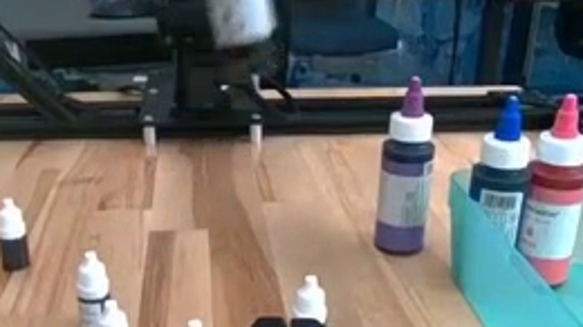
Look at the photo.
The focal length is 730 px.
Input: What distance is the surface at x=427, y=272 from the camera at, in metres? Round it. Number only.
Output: 0.49
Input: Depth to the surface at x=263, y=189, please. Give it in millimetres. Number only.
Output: 622
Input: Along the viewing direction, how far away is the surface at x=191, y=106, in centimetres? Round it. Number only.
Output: 74
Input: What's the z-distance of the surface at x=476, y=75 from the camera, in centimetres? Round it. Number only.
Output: 286
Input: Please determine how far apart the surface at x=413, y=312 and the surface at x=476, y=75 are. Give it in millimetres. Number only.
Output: 2531
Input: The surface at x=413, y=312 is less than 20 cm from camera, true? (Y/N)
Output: N
